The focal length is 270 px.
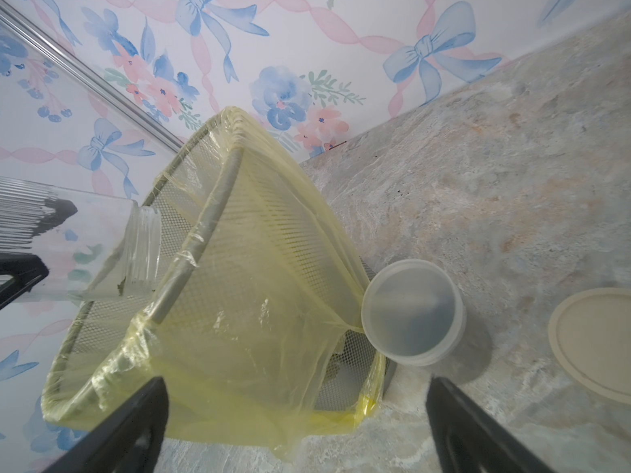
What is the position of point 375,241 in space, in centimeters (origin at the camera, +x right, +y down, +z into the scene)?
(9.3, 0.7, 43.4)

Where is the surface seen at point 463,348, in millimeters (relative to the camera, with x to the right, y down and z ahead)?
(152, 109, 287)

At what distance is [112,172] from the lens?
0.70m

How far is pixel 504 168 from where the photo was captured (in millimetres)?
352

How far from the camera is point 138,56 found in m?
0.61

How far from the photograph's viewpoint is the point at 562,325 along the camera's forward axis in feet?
0.78

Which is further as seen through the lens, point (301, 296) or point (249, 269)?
point (301, 296)

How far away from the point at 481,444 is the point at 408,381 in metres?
0.26

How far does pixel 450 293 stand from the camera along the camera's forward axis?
22.3 cm

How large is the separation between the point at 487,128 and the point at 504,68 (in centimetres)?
11.3

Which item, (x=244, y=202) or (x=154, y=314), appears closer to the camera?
(x=154, y=314)

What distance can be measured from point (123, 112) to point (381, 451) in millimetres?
910

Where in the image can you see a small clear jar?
(410, 309)

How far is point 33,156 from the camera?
0.59 m

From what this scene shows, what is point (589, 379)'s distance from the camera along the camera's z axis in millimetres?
218

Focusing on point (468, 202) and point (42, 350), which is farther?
point (42, 350)

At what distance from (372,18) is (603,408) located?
0.53m

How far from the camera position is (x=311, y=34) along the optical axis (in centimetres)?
49.2
